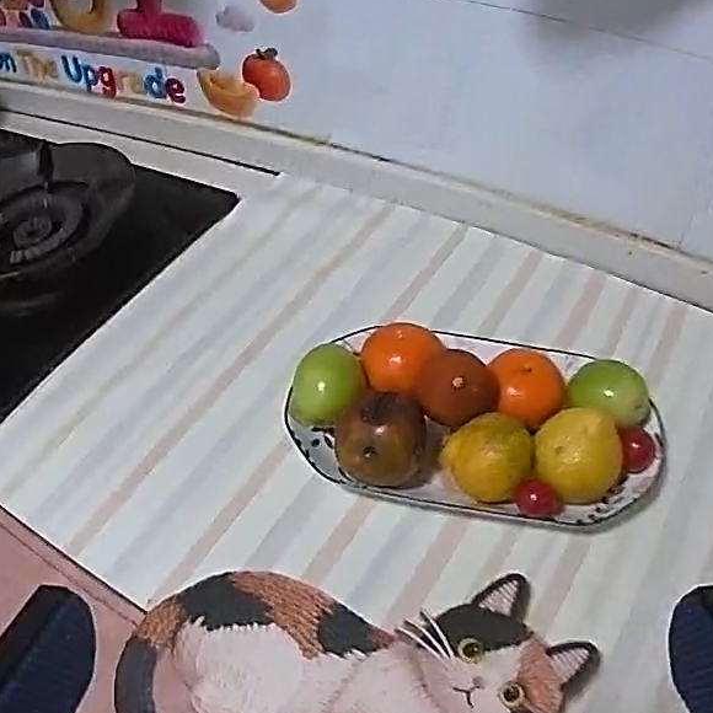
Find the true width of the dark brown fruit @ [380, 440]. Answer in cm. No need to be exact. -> 7 cm
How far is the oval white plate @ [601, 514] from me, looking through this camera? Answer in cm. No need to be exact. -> 49 cm
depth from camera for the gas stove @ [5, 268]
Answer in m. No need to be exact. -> 0.68 m
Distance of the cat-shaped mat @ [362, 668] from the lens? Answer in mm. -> 445 mm
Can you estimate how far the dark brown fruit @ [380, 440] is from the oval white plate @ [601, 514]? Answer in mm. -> 158 mm
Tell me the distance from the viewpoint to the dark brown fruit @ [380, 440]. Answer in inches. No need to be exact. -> 19 in
